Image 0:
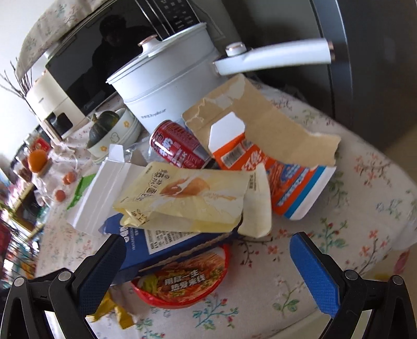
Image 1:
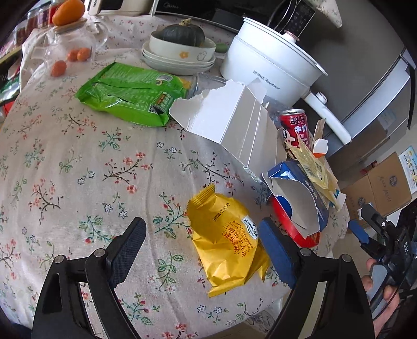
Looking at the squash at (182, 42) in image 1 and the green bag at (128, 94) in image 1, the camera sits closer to the green bag.
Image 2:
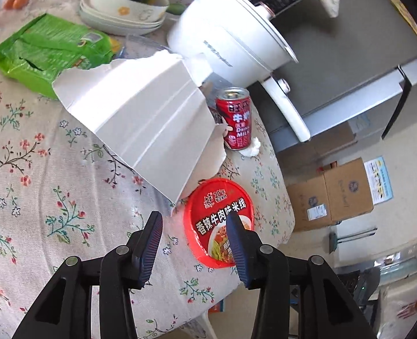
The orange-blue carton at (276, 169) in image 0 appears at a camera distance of 207 mm.
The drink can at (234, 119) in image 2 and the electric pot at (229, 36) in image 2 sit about 142 mm from each other.
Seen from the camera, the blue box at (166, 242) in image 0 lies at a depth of 159 mm.
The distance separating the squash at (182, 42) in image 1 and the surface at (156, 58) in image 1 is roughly 63 mm.
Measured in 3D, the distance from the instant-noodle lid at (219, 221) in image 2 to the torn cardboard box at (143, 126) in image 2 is 152 mm.
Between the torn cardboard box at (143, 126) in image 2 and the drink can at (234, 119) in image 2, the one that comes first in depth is the torn cardboard box.
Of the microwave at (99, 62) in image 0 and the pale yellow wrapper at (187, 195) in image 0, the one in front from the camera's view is the pale yellow wrapper.
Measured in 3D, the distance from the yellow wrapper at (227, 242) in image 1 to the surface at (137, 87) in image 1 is 258 mm.
